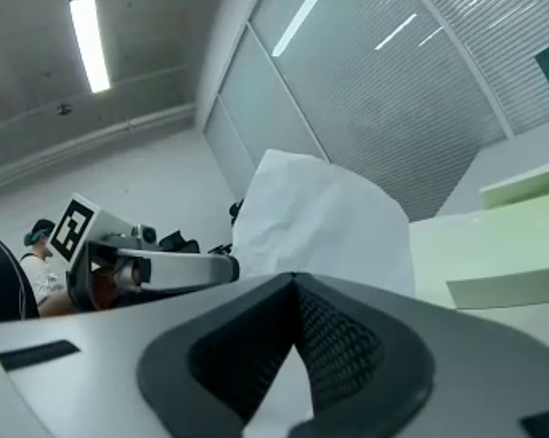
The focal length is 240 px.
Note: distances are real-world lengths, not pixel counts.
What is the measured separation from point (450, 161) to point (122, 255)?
4.239 feet

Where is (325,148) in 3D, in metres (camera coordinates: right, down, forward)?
(0.360, -0.499, 1.651)

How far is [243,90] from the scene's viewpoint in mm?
2136

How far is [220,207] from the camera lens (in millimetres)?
3689

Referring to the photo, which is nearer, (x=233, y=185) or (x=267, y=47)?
(x=267, y=47)

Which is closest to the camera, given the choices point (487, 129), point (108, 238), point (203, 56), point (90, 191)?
point (108, 238)

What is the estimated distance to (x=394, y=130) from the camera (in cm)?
114.9

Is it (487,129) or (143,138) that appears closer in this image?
(487,129)

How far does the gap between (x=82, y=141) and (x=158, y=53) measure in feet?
5.194

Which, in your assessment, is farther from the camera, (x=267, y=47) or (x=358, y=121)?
(x=267, y=47)

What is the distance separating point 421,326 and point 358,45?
140.2 centimetres

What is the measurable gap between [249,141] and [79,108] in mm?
2614

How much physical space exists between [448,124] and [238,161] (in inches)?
97.55

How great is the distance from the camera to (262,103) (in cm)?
198.9

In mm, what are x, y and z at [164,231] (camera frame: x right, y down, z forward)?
(-1574, 223, 3450)

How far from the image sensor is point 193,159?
11.782ft

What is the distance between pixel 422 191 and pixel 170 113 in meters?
3.335

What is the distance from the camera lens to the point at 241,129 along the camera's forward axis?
8.305ft

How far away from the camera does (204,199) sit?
3623 millimetres

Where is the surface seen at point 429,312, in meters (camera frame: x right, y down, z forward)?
(0.051, 0.034, 0.074)

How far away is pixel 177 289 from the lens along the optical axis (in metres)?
0.200

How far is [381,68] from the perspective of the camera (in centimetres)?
100.0

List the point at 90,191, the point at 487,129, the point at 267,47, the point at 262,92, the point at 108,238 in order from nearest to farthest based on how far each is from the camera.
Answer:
the point at 108,238 → the point at 487,129 → the point at 267,47 → the point at 262,92 → the point at 90,191
